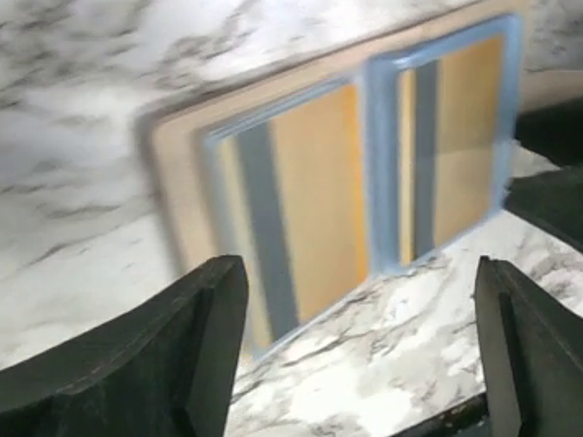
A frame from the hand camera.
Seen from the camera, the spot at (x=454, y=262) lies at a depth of 12 in.
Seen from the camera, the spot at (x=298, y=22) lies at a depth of 8 in.
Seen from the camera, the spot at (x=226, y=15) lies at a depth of 7 in.
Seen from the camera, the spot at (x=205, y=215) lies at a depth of 8 in.
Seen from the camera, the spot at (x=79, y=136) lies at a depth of 7 in.
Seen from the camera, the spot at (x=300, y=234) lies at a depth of 9 in.
